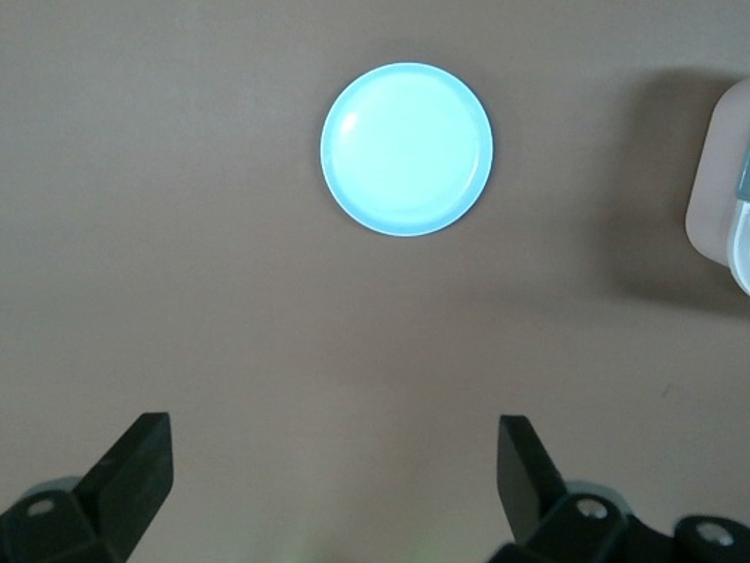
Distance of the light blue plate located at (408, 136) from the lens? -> Approximately 0.607 m.
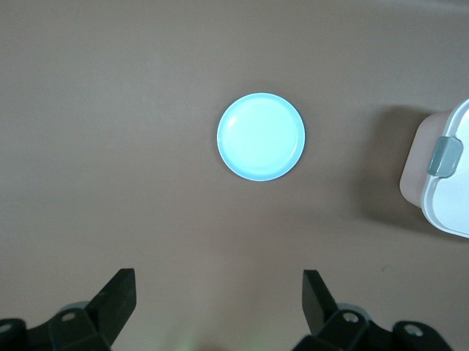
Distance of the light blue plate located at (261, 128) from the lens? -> Approximately 0.609 m.
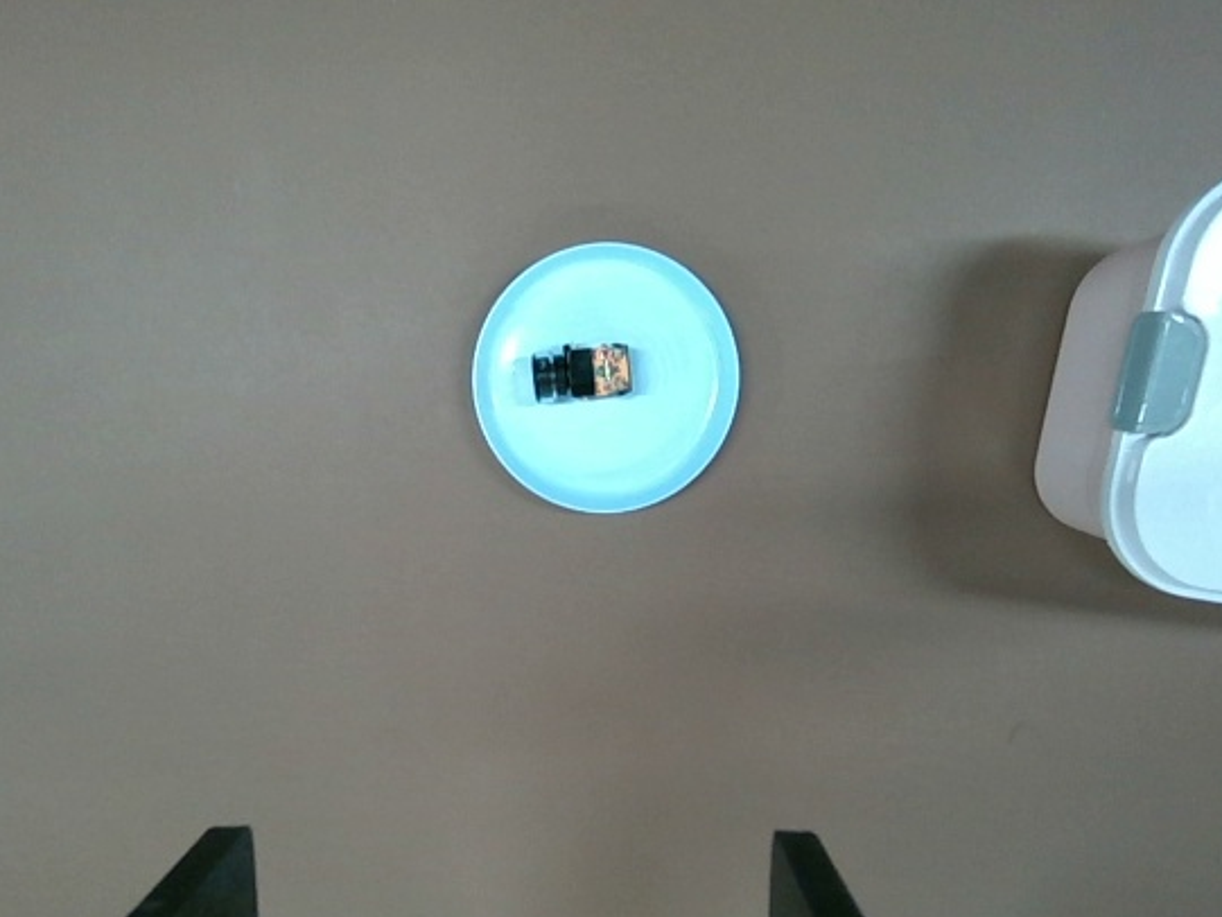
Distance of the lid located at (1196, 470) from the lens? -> Approximately 0.482 m.
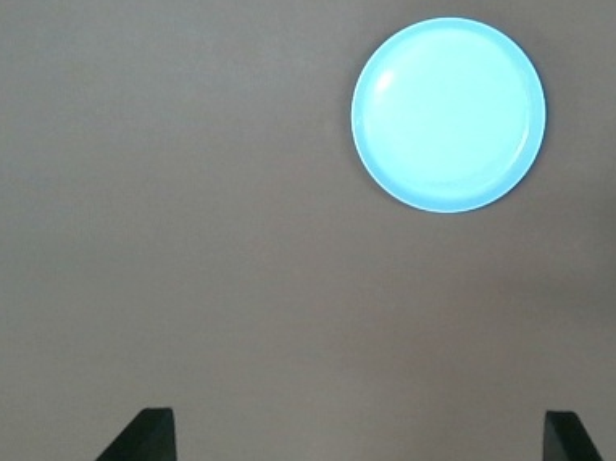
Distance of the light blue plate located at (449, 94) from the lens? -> Approximately 0.607 m.
